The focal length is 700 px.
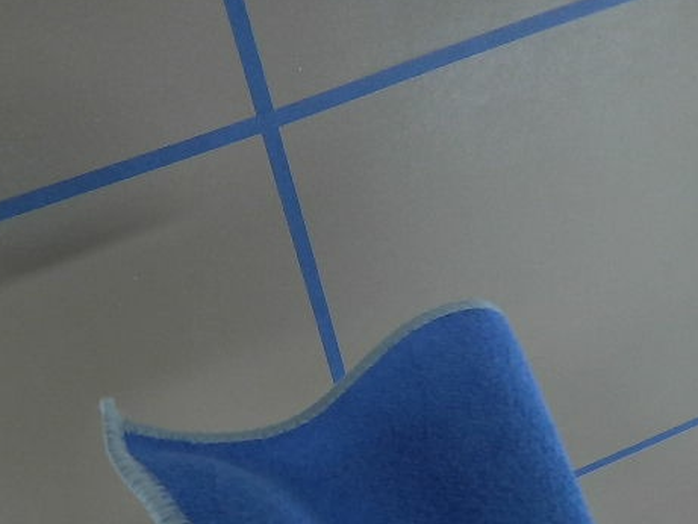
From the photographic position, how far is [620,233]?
52.4cm

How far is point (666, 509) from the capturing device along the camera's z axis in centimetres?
71.0

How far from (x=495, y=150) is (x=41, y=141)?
269mm

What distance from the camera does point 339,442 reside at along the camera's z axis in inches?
8.29

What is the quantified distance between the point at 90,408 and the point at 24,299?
8.6cm

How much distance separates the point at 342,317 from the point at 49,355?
0.607 feet

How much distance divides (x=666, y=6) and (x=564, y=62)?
75mm

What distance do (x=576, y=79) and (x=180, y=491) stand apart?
0.379 metres

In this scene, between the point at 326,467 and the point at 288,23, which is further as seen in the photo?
the point at 288,23

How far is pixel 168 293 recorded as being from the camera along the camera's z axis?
0.417 m

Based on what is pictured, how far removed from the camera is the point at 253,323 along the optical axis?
1.466ft

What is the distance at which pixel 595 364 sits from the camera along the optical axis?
0.577 metres

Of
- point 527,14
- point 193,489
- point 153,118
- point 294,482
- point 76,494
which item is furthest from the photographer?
point 76,494

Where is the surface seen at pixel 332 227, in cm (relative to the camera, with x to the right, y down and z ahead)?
(-1.0, -2.1, 43.8)

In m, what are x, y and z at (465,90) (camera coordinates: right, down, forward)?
(0.069, -0.102, 0.430)

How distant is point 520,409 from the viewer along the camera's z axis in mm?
222

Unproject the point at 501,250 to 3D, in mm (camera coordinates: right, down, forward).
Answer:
(105, -8, 492)

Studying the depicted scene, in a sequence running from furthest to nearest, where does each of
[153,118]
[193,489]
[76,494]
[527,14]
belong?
1. [76,494]
2. [527,14]
3. [153,118]
4. [193,489]

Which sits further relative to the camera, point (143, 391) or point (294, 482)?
point (143, 391)

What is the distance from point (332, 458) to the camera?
0.679ft

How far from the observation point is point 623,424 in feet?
2.047

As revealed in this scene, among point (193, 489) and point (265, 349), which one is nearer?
point (193, 489)

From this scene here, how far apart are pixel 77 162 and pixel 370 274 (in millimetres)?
193
